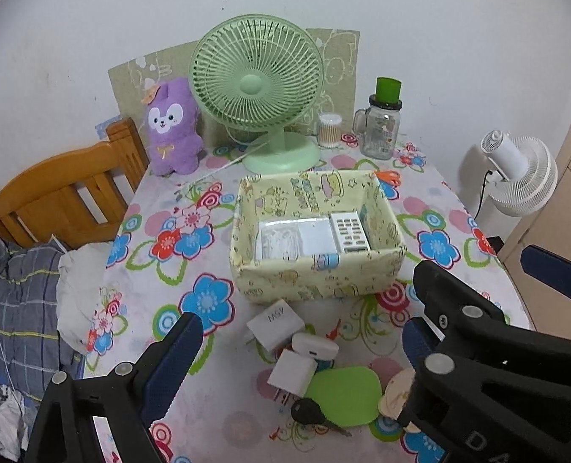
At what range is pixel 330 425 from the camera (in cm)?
22.2

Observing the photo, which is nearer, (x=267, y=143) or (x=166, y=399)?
(x=166, y=399)

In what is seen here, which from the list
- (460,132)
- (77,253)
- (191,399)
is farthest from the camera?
(460,132)

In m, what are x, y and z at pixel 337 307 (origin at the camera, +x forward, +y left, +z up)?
(0.331, -0.068, -0.101)

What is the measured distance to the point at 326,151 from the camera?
588 mm

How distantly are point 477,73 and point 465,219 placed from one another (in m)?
0.503

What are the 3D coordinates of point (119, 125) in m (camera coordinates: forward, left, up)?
(0.506, 0.412, 0.264)

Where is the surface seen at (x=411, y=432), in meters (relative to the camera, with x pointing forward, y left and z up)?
(0.203, -0.140, -0.229)

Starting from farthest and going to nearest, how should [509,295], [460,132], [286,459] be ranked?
[460,132] → [509,295] → [286,459]

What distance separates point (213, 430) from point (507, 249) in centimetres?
160.7

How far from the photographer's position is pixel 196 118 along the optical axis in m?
0.529

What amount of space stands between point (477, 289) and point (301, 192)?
1.053 ft

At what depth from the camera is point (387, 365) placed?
26.9 centimetres

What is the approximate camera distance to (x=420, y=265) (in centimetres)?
10.3

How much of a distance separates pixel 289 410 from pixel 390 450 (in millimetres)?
130

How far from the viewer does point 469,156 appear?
73.5cm

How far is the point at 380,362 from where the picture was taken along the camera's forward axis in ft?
0.900

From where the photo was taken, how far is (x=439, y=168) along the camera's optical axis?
0.771 meters

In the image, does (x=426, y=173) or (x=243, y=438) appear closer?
(x=243, y=438)

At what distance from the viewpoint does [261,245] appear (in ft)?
1.303

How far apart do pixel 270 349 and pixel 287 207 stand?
0.708 ft

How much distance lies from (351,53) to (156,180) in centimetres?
55.5

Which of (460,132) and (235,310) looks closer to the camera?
(235,310)
